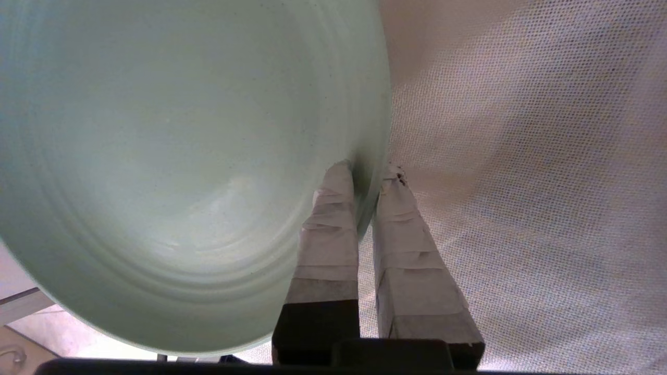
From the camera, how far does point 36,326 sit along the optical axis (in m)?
0.98
